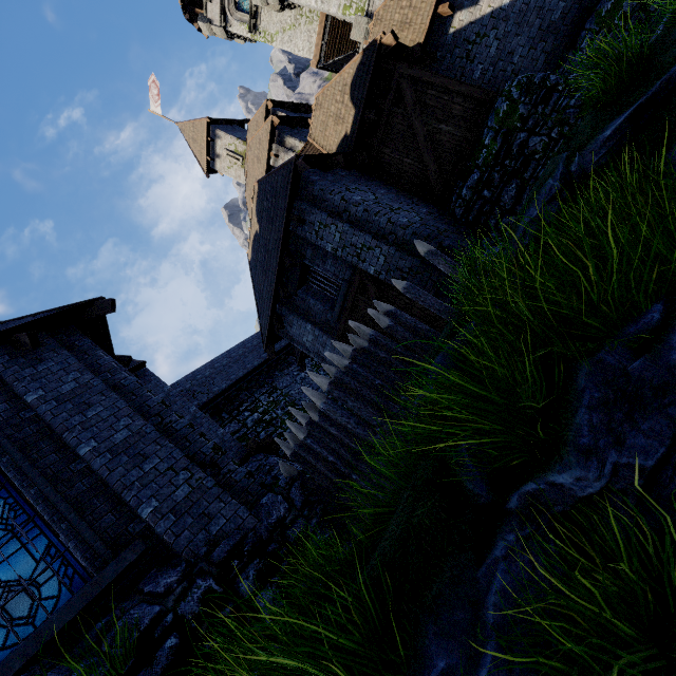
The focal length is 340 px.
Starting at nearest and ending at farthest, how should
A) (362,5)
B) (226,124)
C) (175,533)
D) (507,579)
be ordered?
(507,579) < (175,533) < (226,124) < (362,5)

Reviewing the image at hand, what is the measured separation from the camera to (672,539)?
1660mm

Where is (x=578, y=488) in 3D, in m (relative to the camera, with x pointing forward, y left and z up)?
(1.68, -1.19, -0.75)

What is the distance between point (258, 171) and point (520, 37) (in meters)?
12.5

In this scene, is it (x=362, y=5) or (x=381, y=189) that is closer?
(x=381, y=189)

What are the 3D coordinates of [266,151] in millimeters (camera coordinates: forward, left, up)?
(16469, 3474, 9084)

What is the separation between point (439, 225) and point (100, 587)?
1002 cm

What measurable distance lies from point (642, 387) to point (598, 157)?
147 inches

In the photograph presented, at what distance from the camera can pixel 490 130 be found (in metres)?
8.87

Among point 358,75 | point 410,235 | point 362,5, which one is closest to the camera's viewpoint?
point 410,235

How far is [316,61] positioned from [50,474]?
42461mm

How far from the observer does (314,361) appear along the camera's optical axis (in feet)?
87.0

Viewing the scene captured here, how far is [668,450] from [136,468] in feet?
20.4

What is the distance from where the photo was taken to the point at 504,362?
7.30ft

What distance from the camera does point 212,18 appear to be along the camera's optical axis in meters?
38.6

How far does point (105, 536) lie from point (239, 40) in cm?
5731

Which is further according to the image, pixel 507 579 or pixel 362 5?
pixel 362 5

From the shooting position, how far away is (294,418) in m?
22.0

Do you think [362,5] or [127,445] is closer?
[127,445]

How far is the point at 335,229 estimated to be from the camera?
9.62 meters

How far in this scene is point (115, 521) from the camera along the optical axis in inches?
194

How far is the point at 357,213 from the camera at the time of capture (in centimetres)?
927

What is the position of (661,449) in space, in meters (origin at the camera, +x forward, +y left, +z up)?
(1.68, -1.61, -0.56)
